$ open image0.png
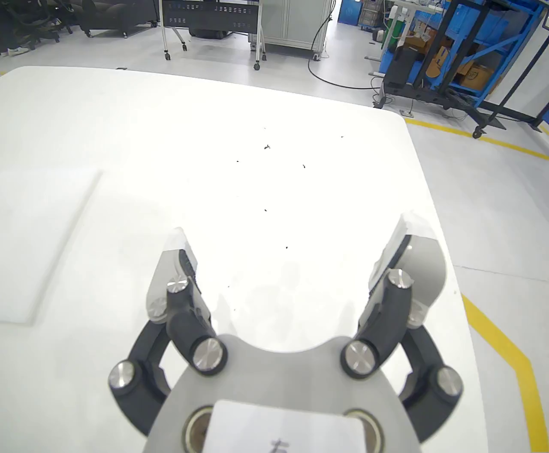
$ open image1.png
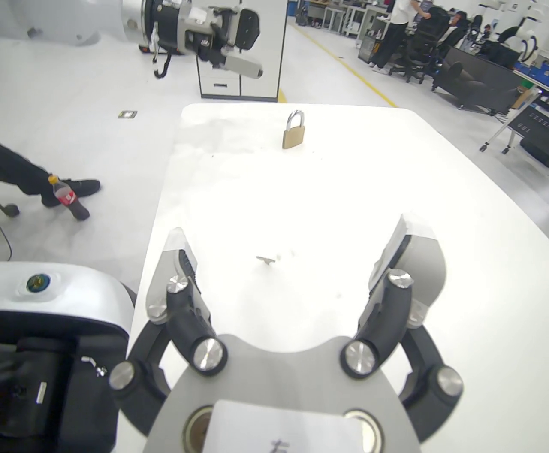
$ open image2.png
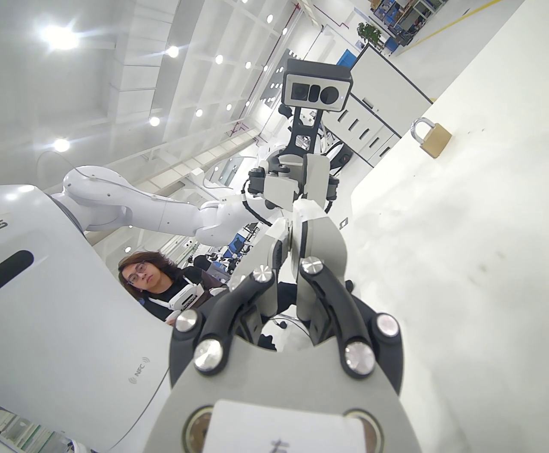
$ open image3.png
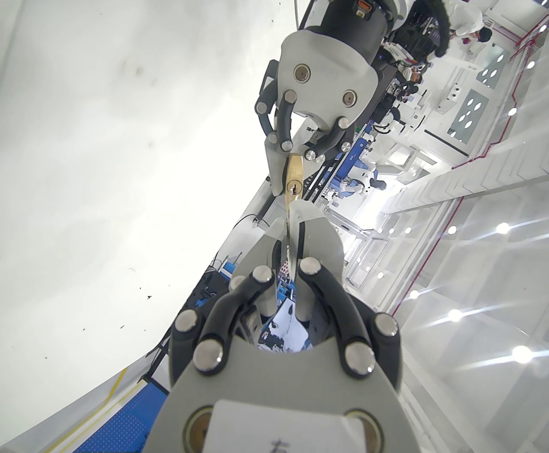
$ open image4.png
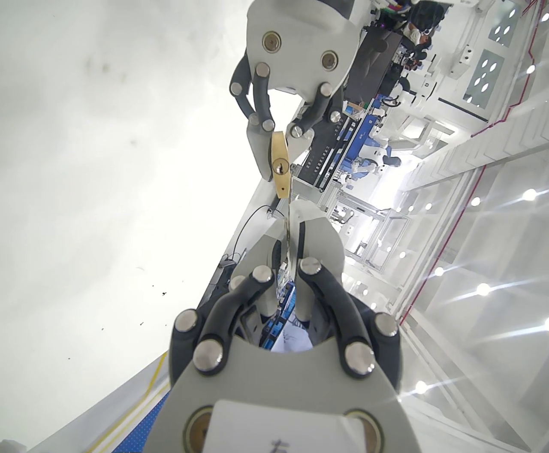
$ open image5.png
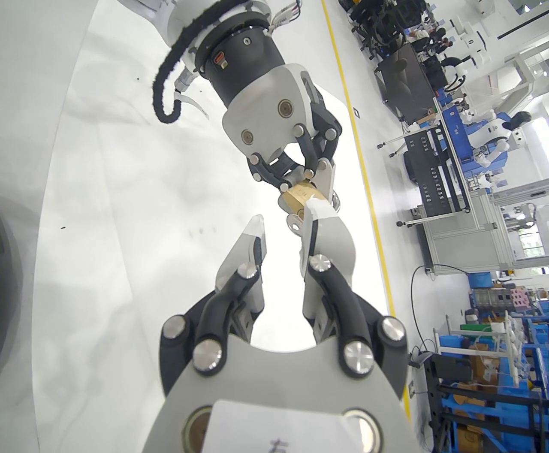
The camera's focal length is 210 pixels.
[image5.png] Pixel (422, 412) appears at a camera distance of 5 ft.
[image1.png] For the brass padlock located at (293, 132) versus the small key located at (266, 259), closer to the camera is the small key.
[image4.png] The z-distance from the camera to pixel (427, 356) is 13 ft.
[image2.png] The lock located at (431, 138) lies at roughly 1 ft from the camera.
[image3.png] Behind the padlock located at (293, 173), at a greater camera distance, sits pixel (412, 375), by 12 ft.
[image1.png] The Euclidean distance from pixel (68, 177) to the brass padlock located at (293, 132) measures 5 ft.
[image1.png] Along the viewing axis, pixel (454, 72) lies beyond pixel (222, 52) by 8 ft.
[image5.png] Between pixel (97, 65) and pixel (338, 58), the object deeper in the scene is pixel (338, 58).
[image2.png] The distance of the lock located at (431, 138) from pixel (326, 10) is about 23 ft.
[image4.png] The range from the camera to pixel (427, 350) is 13 ft.
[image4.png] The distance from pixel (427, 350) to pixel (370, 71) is 18 ft.
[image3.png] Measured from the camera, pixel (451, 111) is 16 ft away.
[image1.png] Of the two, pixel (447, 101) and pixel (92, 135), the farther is pixel (447, 101).
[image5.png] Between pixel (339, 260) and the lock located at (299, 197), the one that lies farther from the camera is the lock located at (299, 197).
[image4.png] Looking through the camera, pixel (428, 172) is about 20 ft away.
